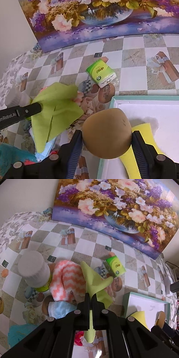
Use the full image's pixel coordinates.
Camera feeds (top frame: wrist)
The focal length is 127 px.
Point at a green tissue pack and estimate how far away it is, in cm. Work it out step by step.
Position in the image: (101, 72)
Edges: (93, 79), (109, 66)
Apparent size = √((109 − 93)² + (79 − 66)²) = 21 px
Actual size ≈ 4.7 cm
Distance from the camera = focal length × actual size ÷ apparent size = 127 × 4.7 ÷ 21 = 28.4 cm
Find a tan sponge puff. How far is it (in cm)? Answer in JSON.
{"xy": [106, 133], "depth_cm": 10.9}
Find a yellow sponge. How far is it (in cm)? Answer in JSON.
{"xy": [136, 177], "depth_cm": 15.7}
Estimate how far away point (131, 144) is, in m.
0.115
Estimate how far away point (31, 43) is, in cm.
54.0
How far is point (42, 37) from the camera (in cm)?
42.6
